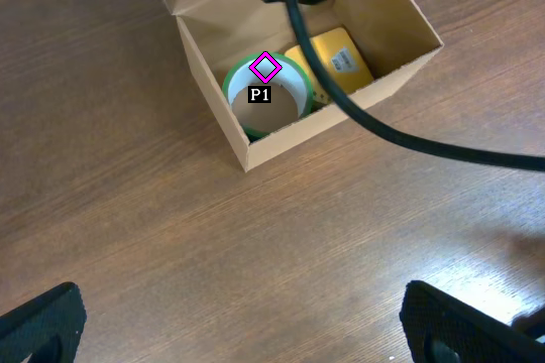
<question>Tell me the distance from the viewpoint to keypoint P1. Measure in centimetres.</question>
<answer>34.8 cm</answer>
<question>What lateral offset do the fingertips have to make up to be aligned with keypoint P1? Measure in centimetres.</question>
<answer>right 2.0 cm</answer>
